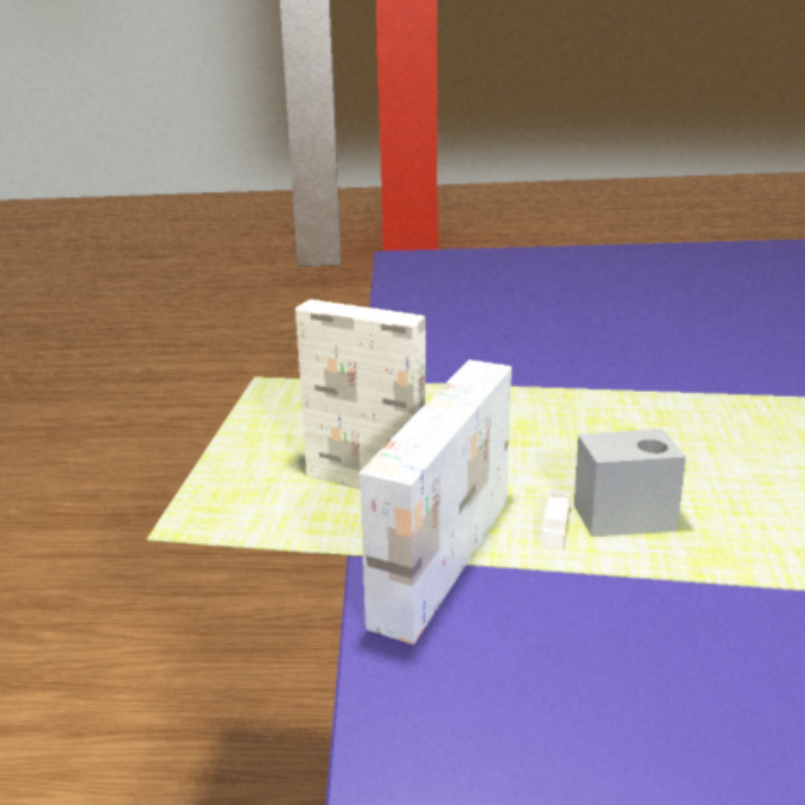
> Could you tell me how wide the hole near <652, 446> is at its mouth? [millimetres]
Approx. 21 millimetres.
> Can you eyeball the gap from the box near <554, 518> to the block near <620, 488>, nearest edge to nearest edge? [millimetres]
Approx. 4 millimetres.
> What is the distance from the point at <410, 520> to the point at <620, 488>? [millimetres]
Approx. 193 millimetres.
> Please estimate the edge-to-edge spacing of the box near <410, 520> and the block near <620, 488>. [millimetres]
Approx. 49 millimetres.
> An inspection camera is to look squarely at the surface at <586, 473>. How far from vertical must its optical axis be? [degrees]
Approx. 90 deg.
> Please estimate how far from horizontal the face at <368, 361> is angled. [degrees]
Approx. 90 deg.
